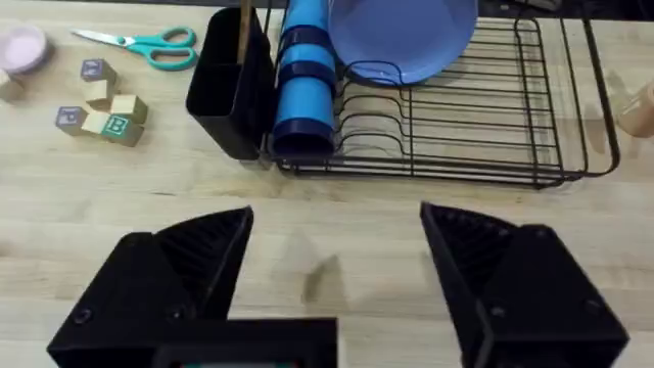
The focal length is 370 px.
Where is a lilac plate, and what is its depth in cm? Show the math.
Position in the image: (410, 37)
Endpoints: (332, 42), (467, 42)
Span in pixels = 467 - 332 = 135 px
Actual span ≈ 17.0 cm
Depth = focal length * actual span / span in pixels = 370 * 17.0 / 135 = 46.6 cm
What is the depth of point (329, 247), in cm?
46.0
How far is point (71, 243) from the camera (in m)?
0.464
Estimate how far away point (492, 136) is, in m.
0.513
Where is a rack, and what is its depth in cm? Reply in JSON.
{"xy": [461, 122], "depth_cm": 52.1}
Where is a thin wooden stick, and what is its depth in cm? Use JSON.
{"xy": [245, 30], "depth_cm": 40.8}
